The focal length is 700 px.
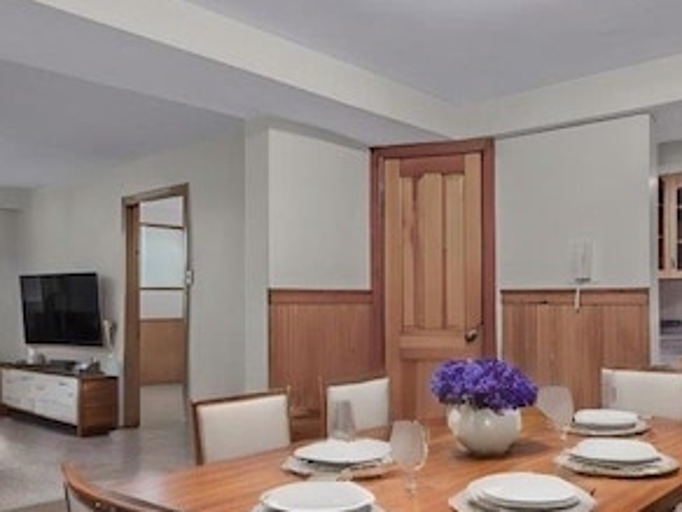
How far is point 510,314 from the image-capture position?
4.09 m

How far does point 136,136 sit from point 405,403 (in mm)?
2942

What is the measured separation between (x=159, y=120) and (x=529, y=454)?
12.6 feet

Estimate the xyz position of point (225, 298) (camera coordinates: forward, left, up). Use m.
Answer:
(5.26, 0.85, -0.34)

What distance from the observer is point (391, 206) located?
4452 mm

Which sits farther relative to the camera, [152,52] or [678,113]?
[678,113]

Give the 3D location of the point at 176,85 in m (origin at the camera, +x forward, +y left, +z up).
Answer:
(3.32, 0.74, 0.75)

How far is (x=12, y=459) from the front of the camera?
5.33 meters

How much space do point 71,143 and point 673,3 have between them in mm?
4569

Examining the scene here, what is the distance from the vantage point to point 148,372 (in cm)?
833

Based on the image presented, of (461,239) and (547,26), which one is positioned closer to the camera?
(547,26)

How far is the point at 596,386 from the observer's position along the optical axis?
376 cm

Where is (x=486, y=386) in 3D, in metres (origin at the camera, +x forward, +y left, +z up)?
(1.84, -0.40, -0.36)

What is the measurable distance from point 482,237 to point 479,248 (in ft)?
0.23

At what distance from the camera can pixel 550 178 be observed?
3994 mm

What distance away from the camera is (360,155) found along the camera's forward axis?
449 cm

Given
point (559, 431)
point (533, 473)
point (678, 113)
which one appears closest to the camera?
point (533, 473)

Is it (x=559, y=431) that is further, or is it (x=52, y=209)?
(x=52, y=209)

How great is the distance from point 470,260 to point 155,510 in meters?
3.42

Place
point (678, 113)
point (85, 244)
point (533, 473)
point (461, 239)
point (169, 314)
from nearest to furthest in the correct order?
point (533, 473), point (678, 113), point (461, 239), point (85, 244), point (169, 314)

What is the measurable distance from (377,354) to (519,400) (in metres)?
2.56

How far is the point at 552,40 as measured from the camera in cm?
323

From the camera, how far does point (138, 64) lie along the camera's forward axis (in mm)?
3036
